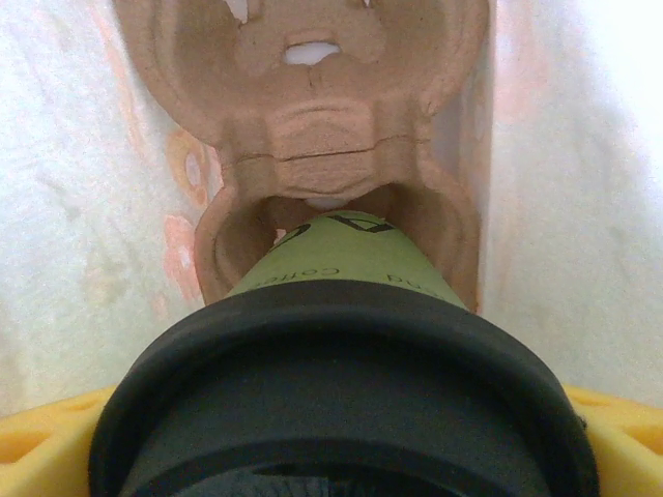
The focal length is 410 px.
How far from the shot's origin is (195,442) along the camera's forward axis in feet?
0.191

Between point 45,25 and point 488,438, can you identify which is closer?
point 488,438

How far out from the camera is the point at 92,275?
21.8 centimetres

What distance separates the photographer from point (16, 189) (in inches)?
7.94

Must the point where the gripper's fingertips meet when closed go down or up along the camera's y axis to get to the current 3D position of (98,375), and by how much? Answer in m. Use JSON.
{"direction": "down", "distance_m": 0.040}

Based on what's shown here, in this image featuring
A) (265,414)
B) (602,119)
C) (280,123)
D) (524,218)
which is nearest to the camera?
(265,414)

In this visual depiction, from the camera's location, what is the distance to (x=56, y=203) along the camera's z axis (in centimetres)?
20.3

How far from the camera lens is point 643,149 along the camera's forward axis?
168 millimetres

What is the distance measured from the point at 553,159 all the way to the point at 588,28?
0.050m

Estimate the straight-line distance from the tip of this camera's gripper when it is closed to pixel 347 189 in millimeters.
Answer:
73

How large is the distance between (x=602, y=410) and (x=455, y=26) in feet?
0.376

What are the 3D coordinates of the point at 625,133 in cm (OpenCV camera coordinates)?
(12.3, -4.8, 16.6)

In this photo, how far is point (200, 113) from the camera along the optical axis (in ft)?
0.458

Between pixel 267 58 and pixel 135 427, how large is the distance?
13.5cm

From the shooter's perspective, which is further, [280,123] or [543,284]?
[543,284]

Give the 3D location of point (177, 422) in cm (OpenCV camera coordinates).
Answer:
(-2.4, 2.7, 6.4)

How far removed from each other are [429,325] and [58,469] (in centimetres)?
6.2

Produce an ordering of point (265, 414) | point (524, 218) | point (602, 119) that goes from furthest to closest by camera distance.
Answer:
point (524, 218) → point (602, 119) → point (265, 414)

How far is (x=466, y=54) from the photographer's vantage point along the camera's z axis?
131 mm

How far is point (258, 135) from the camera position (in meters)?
0.137

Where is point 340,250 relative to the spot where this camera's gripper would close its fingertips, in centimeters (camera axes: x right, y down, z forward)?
(0.2, -3.5, 1.2)

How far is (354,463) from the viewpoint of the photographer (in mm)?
54

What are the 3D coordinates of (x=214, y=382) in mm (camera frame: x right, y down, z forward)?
(-18, 22, 67)

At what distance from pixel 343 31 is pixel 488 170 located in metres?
0.084

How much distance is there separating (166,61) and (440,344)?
5.04 inches

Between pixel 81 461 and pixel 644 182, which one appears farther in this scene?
pixel 644 182

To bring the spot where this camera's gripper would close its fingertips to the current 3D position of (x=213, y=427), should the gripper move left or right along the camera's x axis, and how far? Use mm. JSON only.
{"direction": "left", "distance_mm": 18}
